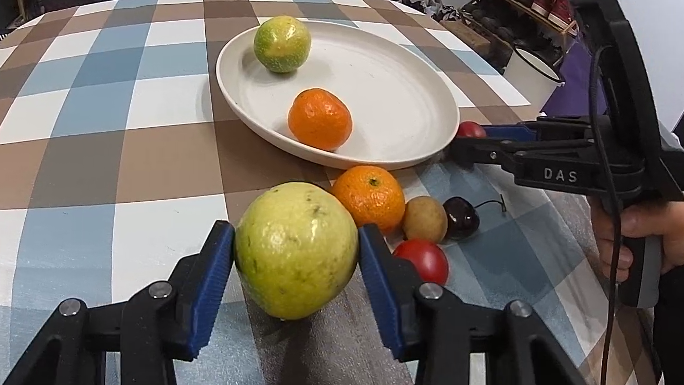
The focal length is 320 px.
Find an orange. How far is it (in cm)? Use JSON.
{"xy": [320, 122], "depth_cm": 18.5}
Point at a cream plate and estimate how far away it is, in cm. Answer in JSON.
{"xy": [402, 108], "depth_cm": 26.1}
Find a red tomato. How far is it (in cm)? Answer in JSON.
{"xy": [426, 255], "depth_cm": 13.4}
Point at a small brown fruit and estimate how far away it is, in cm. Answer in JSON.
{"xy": [426, 220], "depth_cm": 15.4}
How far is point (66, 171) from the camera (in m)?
0.167
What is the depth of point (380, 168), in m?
0.166
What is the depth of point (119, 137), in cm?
19.6
